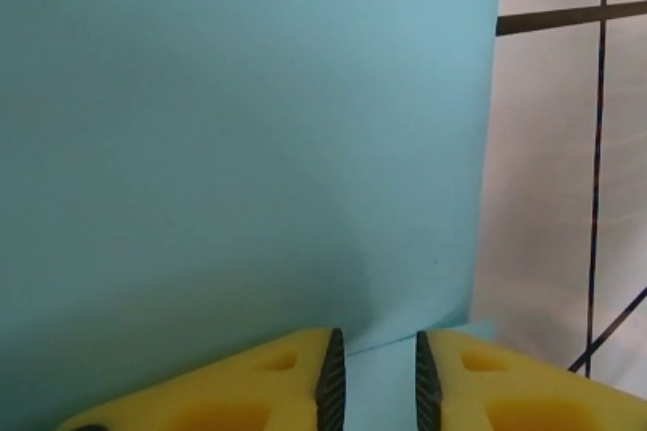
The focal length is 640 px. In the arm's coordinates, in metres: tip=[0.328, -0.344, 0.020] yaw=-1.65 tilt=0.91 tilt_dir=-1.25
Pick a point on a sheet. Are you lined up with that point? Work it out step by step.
Sheet: at (181, 57)
Spot straight below the gripper: (334, 338)
Error right in the image ≈ -0.025 m
Error up in the image ≈ 0.045 m
Image right, in the arm's axes = (cos(yaw), sin(yaw)) = (cos(-1.65), sin(-1.65)) = (-0.079, -0.997)
Image up, in the arm's axes = (-sin(yaw), cos(yaw)) = (0.997, -0.079)
Move = error right × image right + error up × image up = -0.025 × (-0.079, -0.997) + 0.045 × (0.997, -0.079) = (0.047, 0.021) m
New position = tip + move = (0.328, -0.344) + (0.047, 0.021) = (0.375, -0.323) m
Distance to move = √(0.047² + 0.021²) = 0.051 m
Lined up (within 0.02 m)? 0.051 ≥ 0.02, so no
